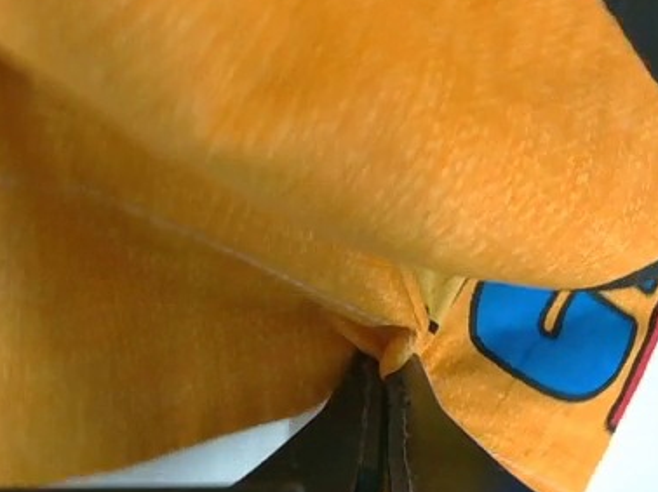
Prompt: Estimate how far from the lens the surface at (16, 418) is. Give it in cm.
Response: 11.0 cm

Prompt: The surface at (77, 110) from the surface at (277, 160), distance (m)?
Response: 0.031 m

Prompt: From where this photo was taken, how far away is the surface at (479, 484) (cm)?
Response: 7.7 cm

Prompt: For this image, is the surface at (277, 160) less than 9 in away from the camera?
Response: Yes

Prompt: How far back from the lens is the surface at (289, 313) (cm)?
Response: 13.1 cm

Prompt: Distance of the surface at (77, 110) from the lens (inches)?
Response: 4.2 in

